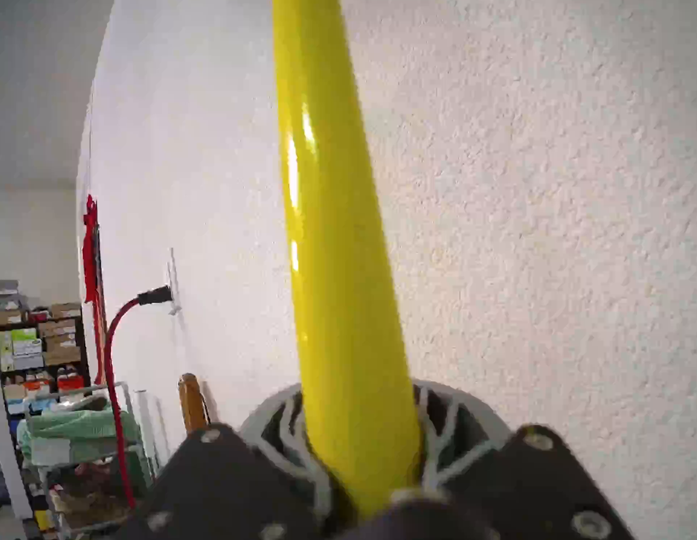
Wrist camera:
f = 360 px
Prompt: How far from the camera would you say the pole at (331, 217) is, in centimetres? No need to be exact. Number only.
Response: 9

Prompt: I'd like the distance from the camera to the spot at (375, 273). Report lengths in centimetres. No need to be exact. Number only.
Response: 9

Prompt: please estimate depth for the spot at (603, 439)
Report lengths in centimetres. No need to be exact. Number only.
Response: 15

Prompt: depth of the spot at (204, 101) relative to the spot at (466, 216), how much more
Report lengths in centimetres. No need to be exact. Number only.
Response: 32

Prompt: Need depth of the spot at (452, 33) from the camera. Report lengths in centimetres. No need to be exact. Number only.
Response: 21

